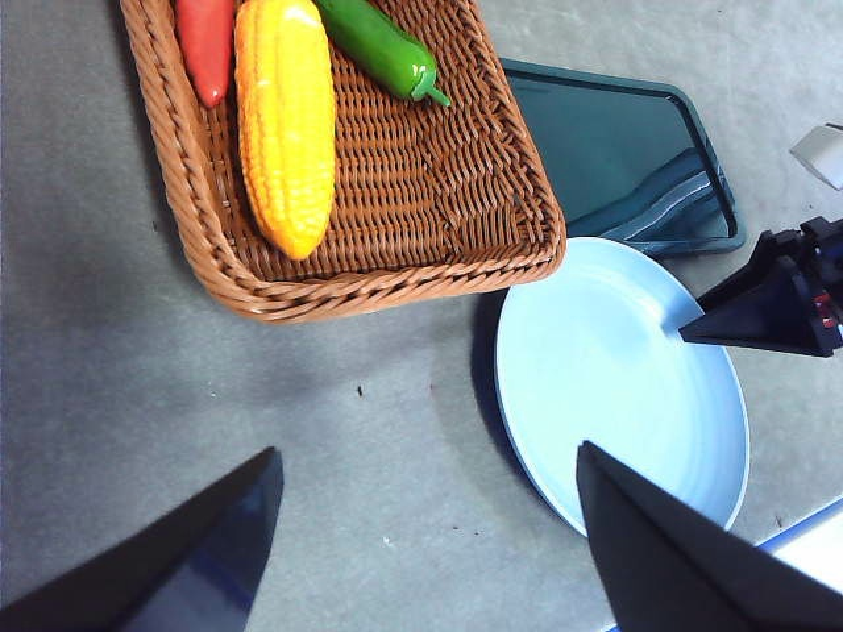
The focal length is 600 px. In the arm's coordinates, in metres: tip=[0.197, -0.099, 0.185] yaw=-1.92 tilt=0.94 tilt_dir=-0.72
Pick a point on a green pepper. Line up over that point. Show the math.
Green pepper: pixel (378, 45)
Spot straight below the gripper: (261, 554)
Error right in the picture ~ 0.021 m
Error up in the picture ~ 0.265 m
Picture right, in the arm's axes = (cos(yaw), sin(yaw)) = (cos(-1.92), sin(-1.92)) = (-0.342, -0.940)
Picture up, in the arm's axes = (-sin(yaw), cos(yaw)) = (0.940, -0.342)
Move = error right * picture right + error up * picture up = 0.021 * (-0.342, -0.940) + 0.265 * (0.940, -0.342) = (0.242, -0.110) m
Target = tip + move = (0.197, -0.099) + (0.242, -0.110) = (0.439, -0.209) m
Distance to move = sqrt(0.242**2 + (-0.110)**2) = 0.266 m
Already lined up (within 0.02 m)? 0.266 >= 0.02, so no
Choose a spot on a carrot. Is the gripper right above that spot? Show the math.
Carrot: pixel (206, 45)
Spot straight below the gripper: (261, 554)
Error right in the picture ~ -0.065 m
Error up in the picture ~ 0.221 m
Picture right, in the arm's axes = (cos(yaw), sin(yaw)) = (cos(-1.92), sin(-1.92)) = (-0.342, -0.940)
Picture up, in the arm's axes = (-sin(yaw), cos(yaw)) = (0.940, -0.342)
Move = error right * picture right + error up * picture up = -0.065 * (-0.342, -0.940) + 0.221 * (0.940, -0.342) = (0.230, -0.014) m
Target = tip + move = (0.197, -0.099) + (0.230, -0.014) = (0.427, -0.113) m
Distance to move = sqrt(0.230**2 + (-0.014)**2) = 0.230 m
Lined up (within 0.02 m)? 0.230 >= 0.02, so no
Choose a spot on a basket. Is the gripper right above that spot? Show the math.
Basket: pixel (435, 224)
Spot straight below the gripper: (261, 554)
Error right in the picture ~ 0.074 m
Error up in the picture ~ 0.182 m
Picture right, in the arm's axes = (cos(yaw), sin(yaw)) = (cos(-1.92), sin(-1.92)) = (-0.342, -0.940)
Picture up, in the arm's axes = (-sin(yaw), cos(yaw)) = (0.940, -0.342)
Move = error right * picture right + error up * picture up = 0.074 * (-0.342, -0.940) + 0.182 * (0.940, -0.342) = (0.146, -0.132) m
Target = tip + move = (0.197, -0.099) + (0.146, -0.132) = (0.343, -0.231) m
Distance to move = sqrt(0.146**2 + (-0.132)**2) = 0.197 m
Lined up (within 0.02 m)? 0.197 >= 0.02, so no
